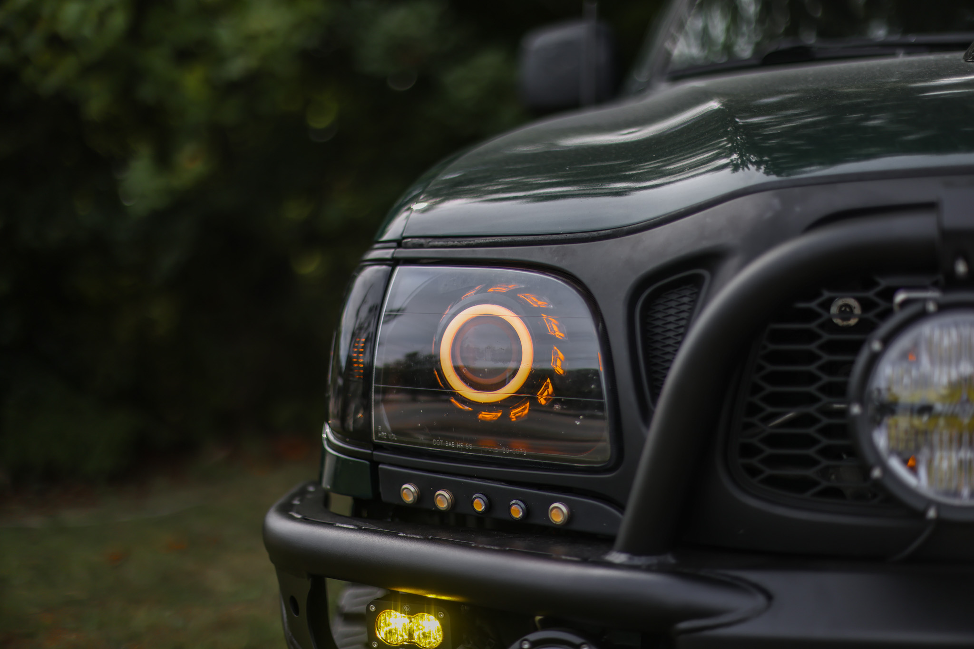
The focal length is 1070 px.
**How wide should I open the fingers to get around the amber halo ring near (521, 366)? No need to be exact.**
10 centimetres

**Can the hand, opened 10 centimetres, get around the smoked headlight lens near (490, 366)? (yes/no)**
No

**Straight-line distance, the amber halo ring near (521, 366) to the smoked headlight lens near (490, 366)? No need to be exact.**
3 centimetres

